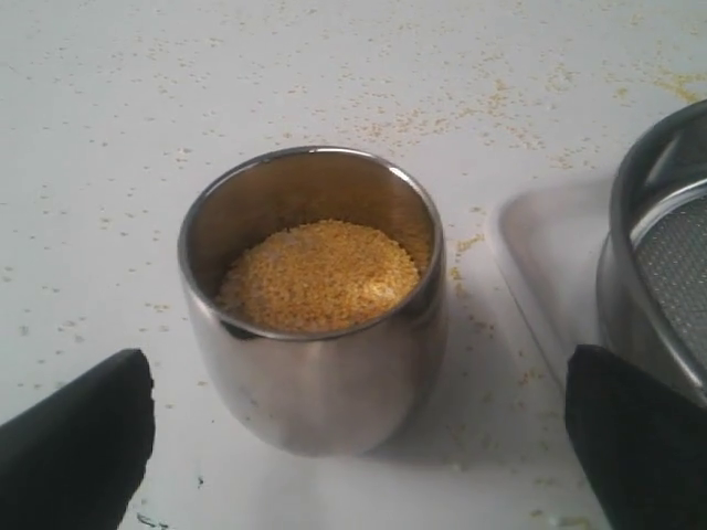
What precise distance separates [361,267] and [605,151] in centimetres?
17.3

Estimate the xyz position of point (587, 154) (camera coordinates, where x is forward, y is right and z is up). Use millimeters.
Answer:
(271, 116, 43)

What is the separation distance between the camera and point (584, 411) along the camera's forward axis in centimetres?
11.1

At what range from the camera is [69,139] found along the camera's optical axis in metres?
0.29

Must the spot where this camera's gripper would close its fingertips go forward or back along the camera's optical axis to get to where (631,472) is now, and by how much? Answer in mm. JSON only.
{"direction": "back", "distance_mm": 24}

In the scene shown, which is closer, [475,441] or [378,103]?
[475,441]

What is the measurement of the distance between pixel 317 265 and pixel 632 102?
228mm

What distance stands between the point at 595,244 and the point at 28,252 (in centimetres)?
24.3

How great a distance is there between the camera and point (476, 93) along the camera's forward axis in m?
0.31

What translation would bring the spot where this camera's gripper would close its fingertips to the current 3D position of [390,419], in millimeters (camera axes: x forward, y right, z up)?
(29, 9, -17)

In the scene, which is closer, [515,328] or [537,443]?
[537,443]

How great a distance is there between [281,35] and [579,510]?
1.040ft

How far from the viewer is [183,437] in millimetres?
180

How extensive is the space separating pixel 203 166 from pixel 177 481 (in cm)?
15.6

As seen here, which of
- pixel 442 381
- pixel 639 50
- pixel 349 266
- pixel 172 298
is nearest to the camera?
pixel 349 266

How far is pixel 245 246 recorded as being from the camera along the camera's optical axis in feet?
0.56

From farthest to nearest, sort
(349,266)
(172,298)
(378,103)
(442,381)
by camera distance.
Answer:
(378,103) → (172,298) → (442,381) → (349,266)

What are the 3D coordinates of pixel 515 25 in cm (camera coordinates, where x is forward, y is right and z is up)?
(36.1, 10.7, 14.1)

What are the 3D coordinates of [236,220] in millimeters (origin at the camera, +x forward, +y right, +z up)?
(161, -34, 6)

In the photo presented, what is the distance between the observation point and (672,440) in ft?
0.28

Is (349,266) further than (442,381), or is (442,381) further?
(442,381)

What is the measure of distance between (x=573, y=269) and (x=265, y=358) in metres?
0.15

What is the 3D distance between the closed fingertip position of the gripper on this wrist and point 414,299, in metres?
0.02

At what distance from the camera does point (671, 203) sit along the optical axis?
0.751 ft

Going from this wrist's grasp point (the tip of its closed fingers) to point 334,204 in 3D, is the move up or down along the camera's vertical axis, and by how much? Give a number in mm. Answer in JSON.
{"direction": "up", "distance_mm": 43}

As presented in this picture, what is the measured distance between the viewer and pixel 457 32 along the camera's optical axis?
0.36 m

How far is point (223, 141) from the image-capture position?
0.946 ft
